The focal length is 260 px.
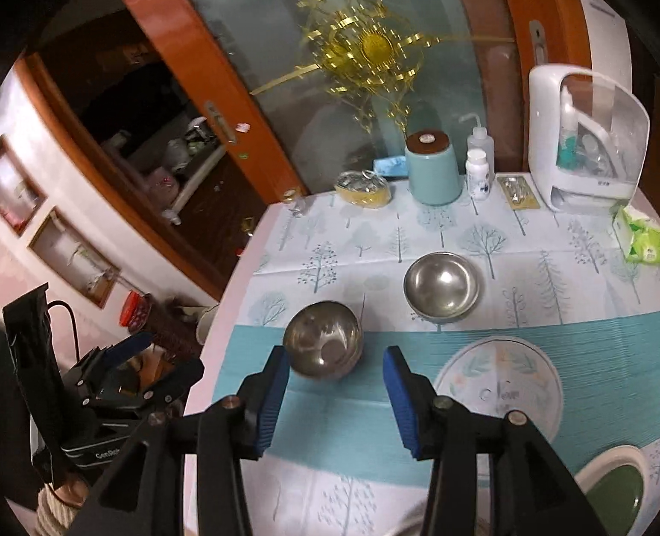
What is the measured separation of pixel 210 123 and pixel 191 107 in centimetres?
166.7

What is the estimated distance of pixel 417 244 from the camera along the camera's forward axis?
0.467 m

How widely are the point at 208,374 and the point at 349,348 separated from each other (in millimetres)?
326

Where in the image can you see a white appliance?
(587,140)

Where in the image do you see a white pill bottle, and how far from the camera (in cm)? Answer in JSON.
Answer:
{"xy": [478, 174], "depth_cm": 43.0}

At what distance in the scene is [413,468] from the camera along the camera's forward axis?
251mm

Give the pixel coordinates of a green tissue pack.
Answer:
[642,234]

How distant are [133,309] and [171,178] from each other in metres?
0.726

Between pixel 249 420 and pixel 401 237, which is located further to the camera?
pixel 401 237

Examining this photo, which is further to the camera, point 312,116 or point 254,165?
point 254,165

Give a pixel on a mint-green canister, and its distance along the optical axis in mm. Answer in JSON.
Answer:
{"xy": [433, 170], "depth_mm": 442}

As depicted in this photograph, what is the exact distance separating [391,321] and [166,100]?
2.307 m

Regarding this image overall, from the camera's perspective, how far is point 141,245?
1110 mm

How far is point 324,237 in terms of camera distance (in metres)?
0.575

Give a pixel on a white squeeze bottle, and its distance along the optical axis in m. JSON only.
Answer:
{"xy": [478, 135], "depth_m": 0.425}

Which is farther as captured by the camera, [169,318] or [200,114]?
[200,114]

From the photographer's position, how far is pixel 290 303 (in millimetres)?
499

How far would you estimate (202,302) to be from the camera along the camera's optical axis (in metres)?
1.471

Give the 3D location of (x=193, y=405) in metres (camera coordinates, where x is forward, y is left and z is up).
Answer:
(0.437, 0.290, -0.282)

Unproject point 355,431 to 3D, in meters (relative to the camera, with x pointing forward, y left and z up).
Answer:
(0.312, -0.035, -0.228)

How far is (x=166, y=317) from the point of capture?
120.3 centimetres

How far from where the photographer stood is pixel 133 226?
0.950 meters
